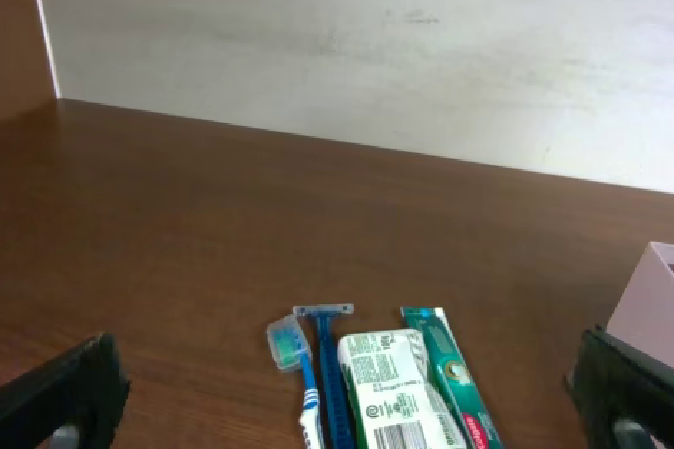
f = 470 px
Prompt: For the fingertips to meet the green toothpaste box near (452, 377), what sideways, vertical and forward/back shift is required (cm)?
Response: right by 6.5, down by 16.2, forward by 14.1

Prompt: Could you work out how far sideways the hand has to go to line up with the toothbrush near (288, 346) (cm)?
Response: left by 4.1

Prompt: What forward advance puts the fingertips level with the toothbrush near (288, 346) (cm)? Digits only.
Response: 16.4

